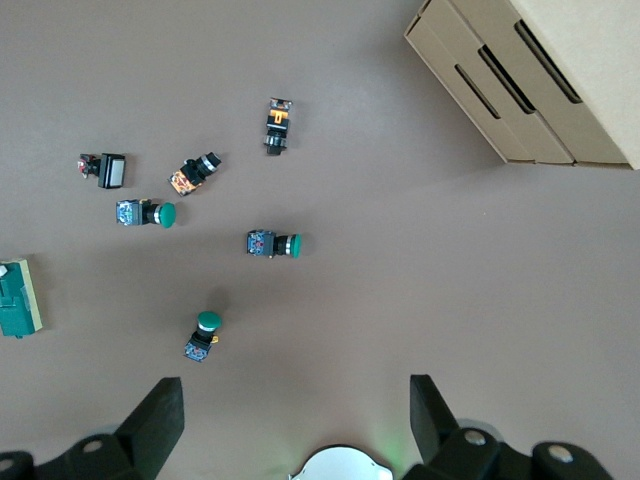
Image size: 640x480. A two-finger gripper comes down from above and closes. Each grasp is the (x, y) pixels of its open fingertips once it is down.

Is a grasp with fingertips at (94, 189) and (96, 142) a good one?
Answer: Yes

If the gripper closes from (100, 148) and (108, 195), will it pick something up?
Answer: Yes

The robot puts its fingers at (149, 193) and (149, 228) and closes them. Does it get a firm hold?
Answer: Yes

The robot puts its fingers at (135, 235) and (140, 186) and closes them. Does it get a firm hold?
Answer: Yes

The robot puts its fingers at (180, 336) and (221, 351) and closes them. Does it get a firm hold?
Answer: Yes

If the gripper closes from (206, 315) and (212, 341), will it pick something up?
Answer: No

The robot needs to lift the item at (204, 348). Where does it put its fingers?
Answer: [[185, 328], [225, 343]]

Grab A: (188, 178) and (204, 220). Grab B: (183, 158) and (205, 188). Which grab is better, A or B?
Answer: B

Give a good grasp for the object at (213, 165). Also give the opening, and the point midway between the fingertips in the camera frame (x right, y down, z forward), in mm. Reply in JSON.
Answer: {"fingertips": [[183, 156], [210, 186]], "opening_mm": 58, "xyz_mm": [-187, -105, 578]}

